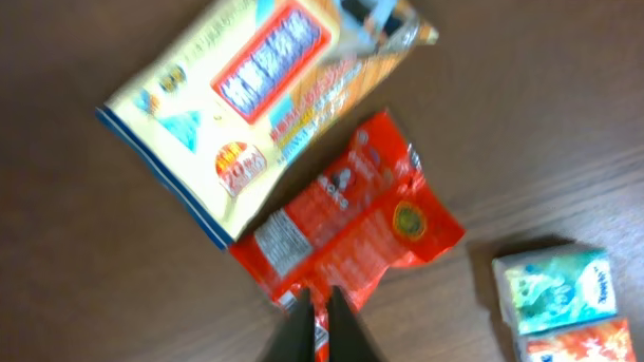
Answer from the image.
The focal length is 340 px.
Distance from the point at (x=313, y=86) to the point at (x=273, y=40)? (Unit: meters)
Around 0.042 m, point to point.
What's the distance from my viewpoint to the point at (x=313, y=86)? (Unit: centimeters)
I'd estimate 23.7 cm.
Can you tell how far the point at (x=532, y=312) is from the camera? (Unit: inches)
Depth: 9.8 in.
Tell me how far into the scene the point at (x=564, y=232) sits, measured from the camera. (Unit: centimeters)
27.2 cm or so.
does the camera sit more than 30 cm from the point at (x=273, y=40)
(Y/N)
N
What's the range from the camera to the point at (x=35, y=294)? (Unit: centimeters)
About 28.1 cm.
